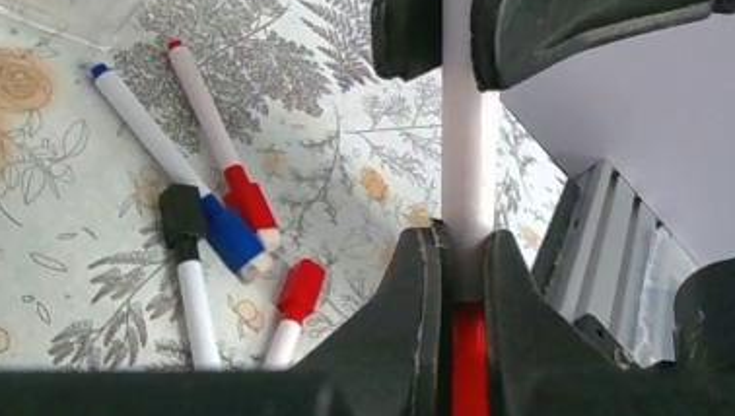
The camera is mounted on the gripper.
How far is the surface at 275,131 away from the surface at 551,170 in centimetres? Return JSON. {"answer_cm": 26.5}
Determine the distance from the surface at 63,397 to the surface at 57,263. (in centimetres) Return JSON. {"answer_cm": 29.1}
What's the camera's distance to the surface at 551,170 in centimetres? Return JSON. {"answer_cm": 61.8}
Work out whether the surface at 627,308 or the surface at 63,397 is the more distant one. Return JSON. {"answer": "surface at 627,308"}
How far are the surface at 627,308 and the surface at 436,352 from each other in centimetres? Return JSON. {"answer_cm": 51.5}
